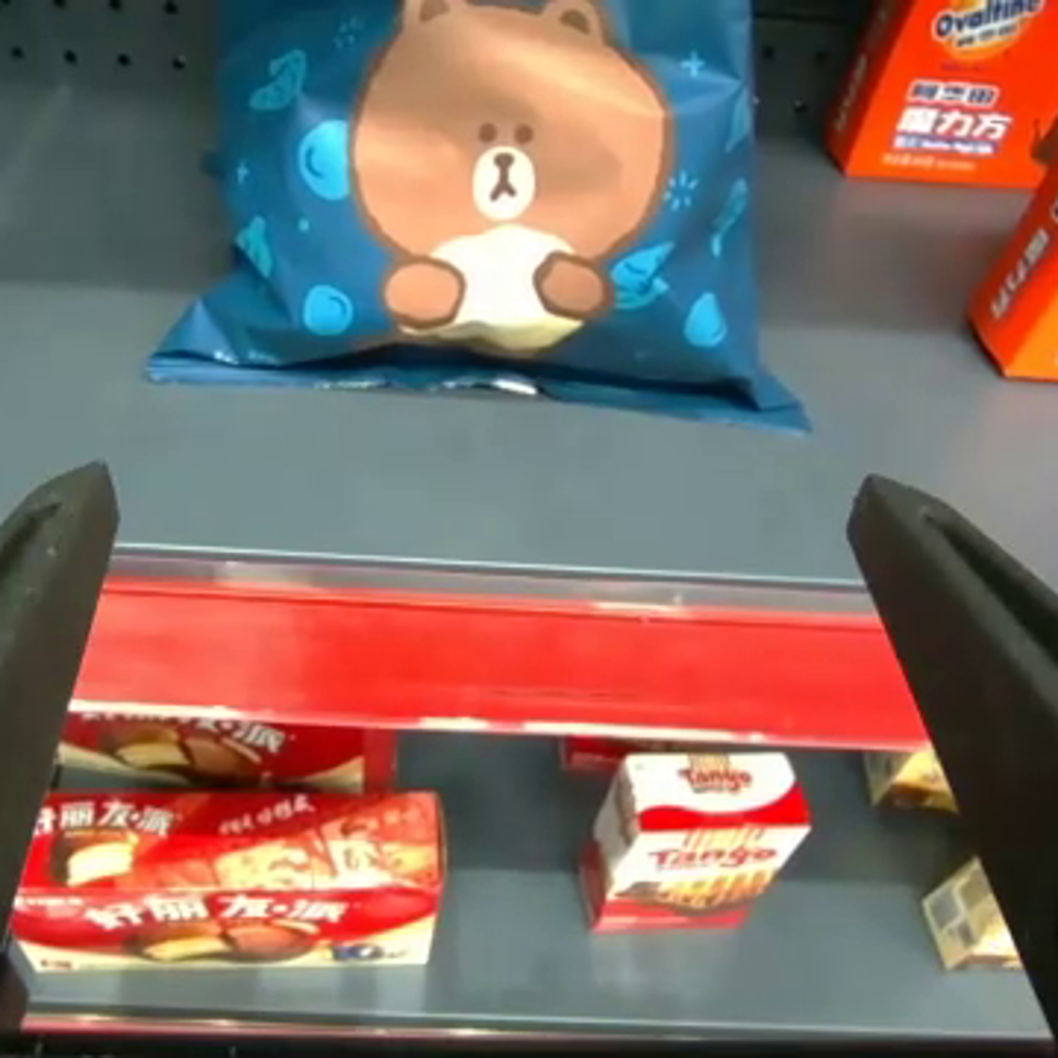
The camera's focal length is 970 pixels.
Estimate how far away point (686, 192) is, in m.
0.29
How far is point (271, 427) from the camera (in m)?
0.30
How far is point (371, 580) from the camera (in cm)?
25.9
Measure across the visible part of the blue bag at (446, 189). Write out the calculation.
True span ~ 16.8 cm
Edges: (215, 173), (749, 212)
Span in pixels = sqrt((749 - 215)**2 + (212 - 173)**2) = 535 px
